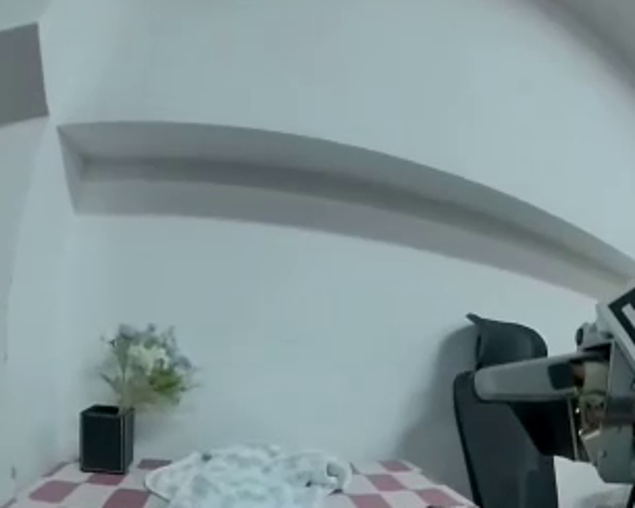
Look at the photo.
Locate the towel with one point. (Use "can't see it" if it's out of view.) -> 244,488
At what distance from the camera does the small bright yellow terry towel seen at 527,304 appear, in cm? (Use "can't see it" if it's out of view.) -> can't see it
